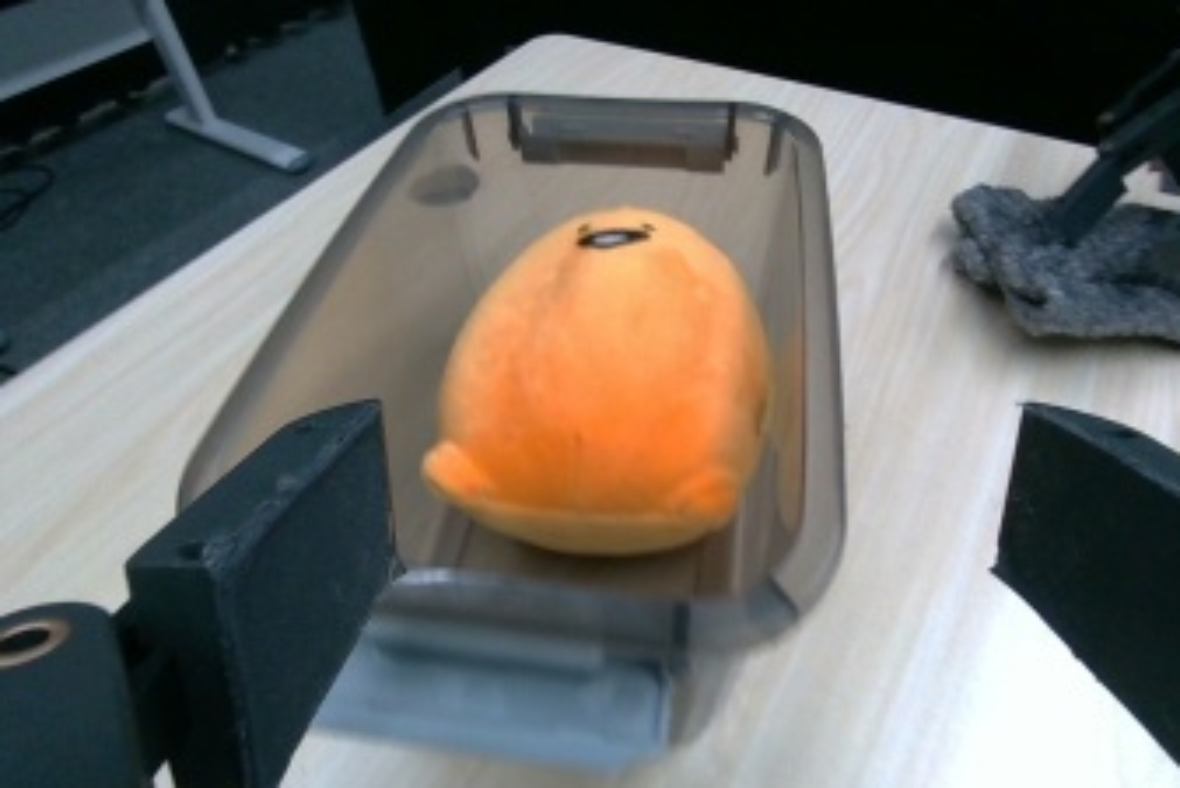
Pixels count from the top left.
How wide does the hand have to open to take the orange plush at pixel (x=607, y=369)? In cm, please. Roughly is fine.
about 12 cm
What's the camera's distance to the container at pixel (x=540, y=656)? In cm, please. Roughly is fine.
about 17 cm
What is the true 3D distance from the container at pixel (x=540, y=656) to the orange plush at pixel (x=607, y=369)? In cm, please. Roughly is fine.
about 11 cm
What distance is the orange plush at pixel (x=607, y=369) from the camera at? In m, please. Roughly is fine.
about 0.25 m
